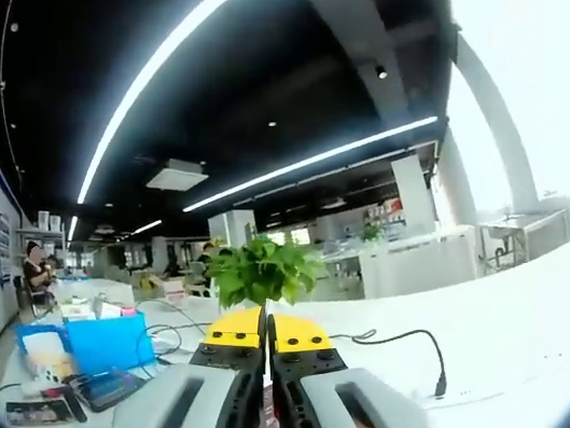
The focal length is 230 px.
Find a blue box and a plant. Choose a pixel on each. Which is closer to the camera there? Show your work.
Blue box: at (107, 344), depth: about 33.0 cm
Plant: at (262, 270), depth: about 62.0 cm
Comparison: 33.0 < 62.0
Closer to the camera: blue box
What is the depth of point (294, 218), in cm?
520.1
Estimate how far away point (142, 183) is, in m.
4.01
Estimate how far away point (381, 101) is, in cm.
275.5
